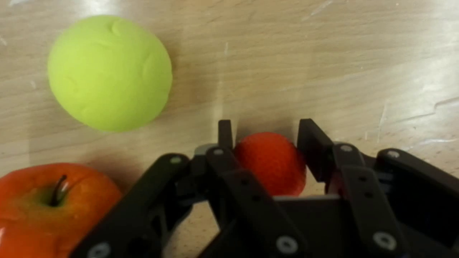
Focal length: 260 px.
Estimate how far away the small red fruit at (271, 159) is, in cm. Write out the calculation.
Physical size ≈ 4.1 cm
Edge pixels: (248, 136), (302, 190)
Size in pixels = √((302 - 248)² + (190 - 136)²) = 76 px
Depth = focal length × physical size / size in pixels = 260 × 4.1 / 76 = 14.0 cm
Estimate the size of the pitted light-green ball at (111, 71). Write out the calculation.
Physical size ≈ 5.6 cm
Edge pixels: (85, 123), (135, 24)
Size in pixels = √((135 - 85)² + (123 - 24)²) = 111 px
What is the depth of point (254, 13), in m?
0.163
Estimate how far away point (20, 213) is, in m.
0.129
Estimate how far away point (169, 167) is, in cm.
11.0
